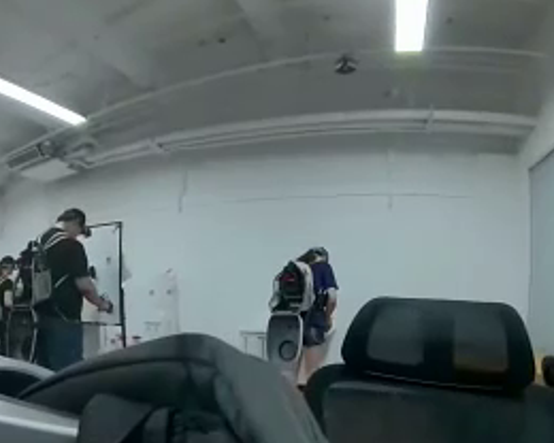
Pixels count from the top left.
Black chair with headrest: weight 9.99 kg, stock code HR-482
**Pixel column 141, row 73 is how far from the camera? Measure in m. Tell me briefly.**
Roughly 3.64 metres.

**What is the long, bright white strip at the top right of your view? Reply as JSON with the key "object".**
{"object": "ceiling light"}

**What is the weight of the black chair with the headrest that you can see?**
The black chair with the headrest weighs 9.99 kg.

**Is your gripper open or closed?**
Can't tell; no gripper clearly visible.

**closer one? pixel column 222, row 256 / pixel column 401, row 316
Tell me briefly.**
Pixel column 401, row 316 is in front.

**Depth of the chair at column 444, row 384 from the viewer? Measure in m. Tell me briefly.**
The depth is 0.48 metres.

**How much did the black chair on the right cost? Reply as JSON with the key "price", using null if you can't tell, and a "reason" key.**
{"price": null, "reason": "The price can't be told from the photo."}

